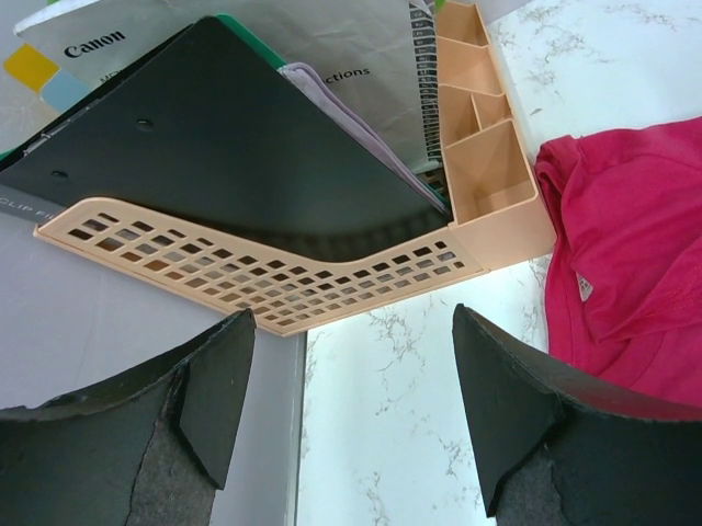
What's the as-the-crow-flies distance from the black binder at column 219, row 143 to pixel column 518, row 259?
approx. 27.0 centimetres
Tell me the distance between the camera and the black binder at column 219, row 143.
approx. 23.4 centimetres
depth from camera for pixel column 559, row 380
approx. 8.4 centimetres
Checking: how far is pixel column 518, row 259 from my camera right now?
approx. 38.1 centimetres
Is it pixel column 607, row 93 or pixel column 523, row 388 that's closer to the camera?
pixel column 523, row 388
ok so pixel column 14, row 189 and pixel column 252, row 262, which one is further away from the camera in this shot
pixel column 252, row 262
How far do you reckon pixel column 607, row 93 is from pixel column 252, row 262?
approx. 36.9 centimetres
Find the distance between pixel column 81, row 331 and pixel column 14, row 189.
approx. 12.7 centimetres
